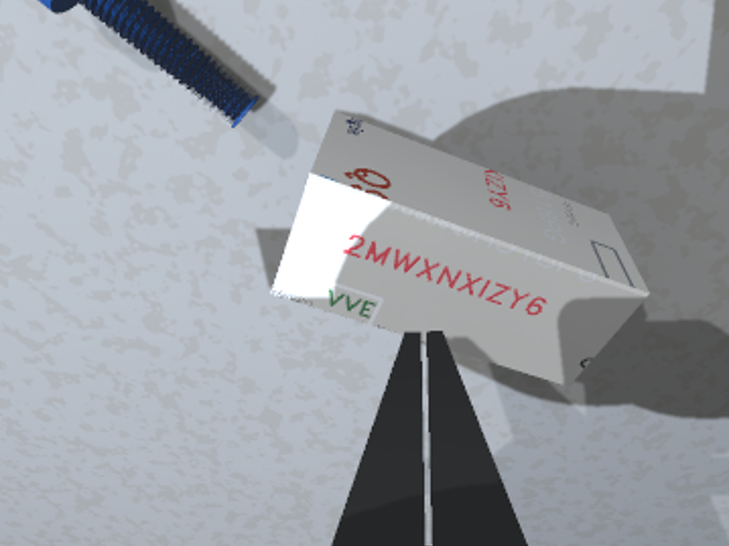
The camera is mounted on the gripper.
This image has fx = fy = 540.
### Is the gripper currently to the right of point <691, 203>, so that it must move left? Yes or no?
no

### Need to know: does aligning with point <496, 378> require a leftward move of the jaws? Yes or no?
no

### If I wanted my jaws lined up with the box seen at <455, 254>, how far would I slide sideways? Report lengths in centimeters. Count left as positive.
-0.7

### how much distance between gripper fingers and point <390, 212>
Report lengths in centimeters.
2.8

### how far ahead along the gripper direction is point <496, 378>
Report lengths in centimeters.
4.6

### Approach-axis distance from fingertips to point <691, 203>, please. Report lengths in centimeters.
4.4

